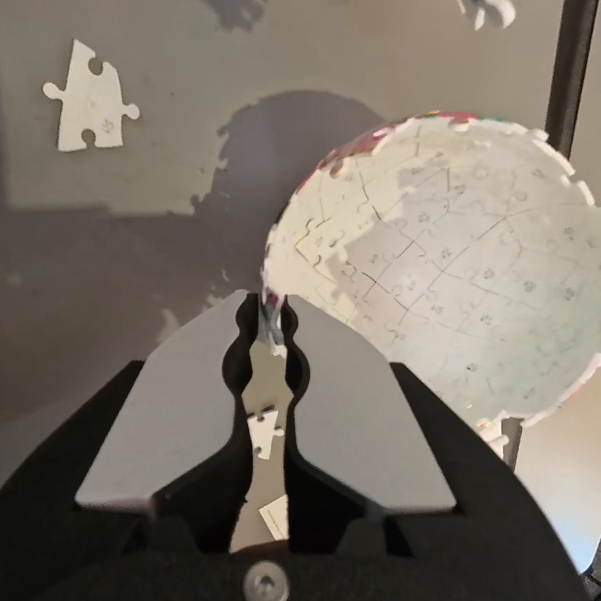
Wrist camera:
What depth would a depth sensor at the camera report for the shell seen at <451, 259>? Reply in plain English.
19.6 centimeters, roughly.
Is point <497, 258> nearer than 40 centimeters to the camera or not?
yep
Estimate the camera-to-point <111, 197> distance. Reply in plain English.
Roughly 16.9 centimeters from the viewpoint.
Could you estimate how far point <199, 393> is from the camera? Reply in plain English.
It's 8.1 centimeters away.
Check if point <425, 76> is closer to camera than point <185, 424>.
nope
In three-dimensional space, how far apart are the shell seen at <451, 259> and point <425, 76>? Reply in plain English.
Roughly 9.3 centimeters.
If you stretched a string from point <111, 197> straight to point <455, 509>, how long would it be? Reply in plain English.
Looks like 17.6 centimeters.
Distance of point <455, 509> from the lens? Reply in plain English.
Somewhere near 6.2 centimeters.
